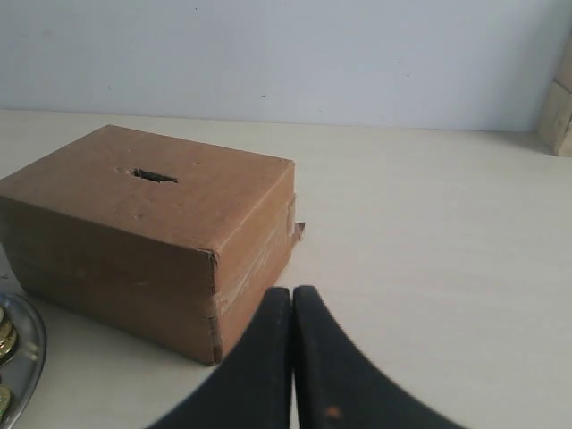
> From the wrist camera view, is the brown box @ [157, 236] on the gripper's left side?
Yes
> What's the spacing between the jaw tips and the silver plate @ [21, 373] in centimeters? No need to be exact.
28
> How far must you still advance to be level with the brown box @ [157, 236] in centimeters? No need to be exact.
16
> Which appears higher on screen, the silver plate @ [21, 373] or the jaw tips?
The jaw tips
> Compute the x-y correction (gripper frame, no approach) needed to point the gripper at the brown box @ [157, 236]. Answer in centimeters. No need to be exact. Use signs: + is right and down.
[-8, 5]
